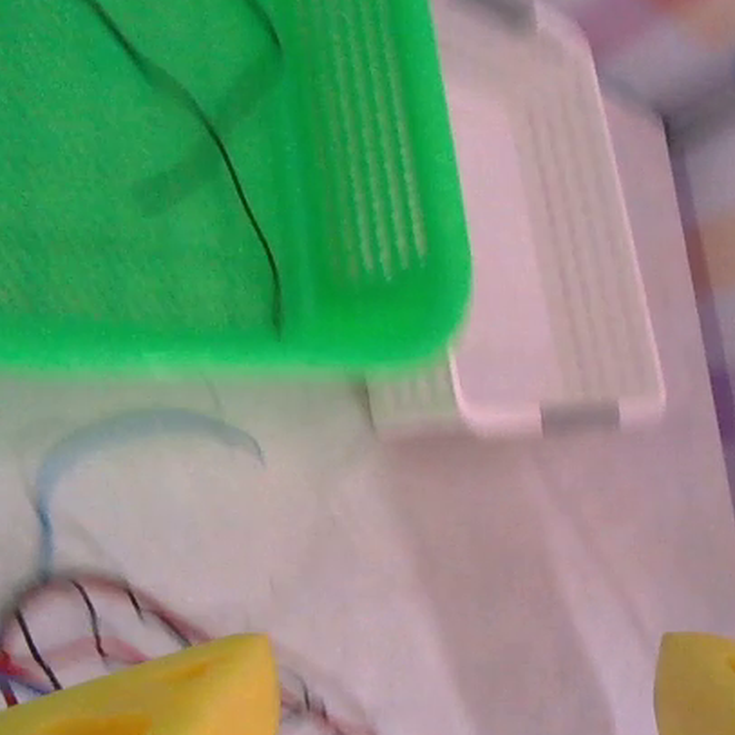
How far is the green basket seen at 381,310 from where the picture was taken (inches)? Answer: Roughly 14.6in from the viewpoint.
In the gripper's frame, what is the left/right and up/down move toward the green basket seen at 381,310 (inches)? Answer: It's 1.6in to the left and 1.8in down.
